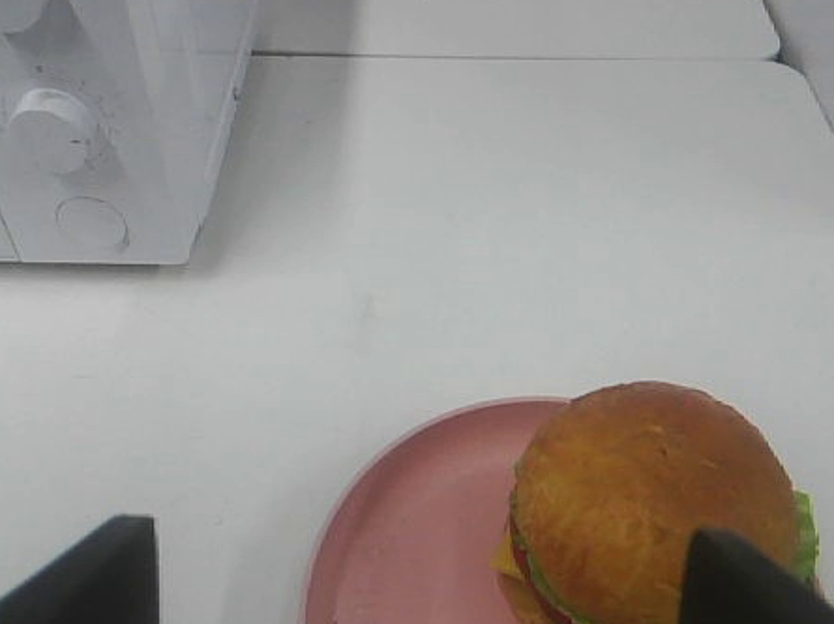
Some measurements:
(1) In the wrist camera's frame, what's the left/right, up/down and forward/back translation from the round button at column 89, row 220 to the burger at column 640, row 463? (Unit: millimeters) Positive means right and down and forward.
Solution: [248, 105, -161]
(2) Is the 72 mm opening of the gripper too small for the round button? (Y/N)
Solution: N
